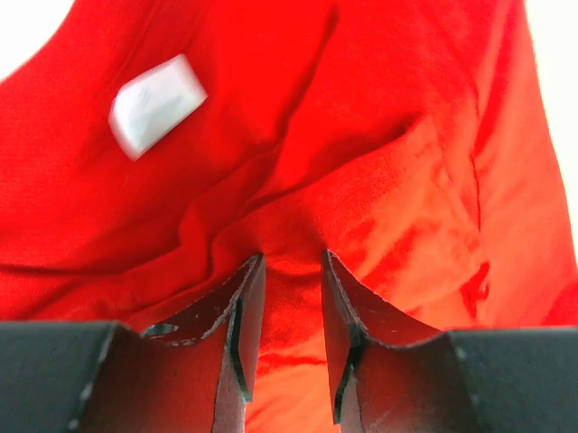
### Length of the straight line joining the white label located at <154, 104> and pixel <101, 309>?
Around 7.8 cm.

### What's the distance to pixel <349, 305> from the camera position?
Around 9.0 cm.

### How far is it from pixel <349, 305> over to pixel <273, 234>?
Around 6.0 cm.

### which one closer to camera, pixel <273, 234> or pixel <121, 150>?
Pixel <121, 150>.

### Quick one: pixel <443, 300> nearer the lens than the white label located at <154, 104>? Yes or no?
No.

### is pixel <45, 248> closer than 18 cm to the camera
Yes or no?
Yes.

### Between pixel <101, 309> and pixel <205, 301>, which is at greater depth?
Pixel <101, 309>.

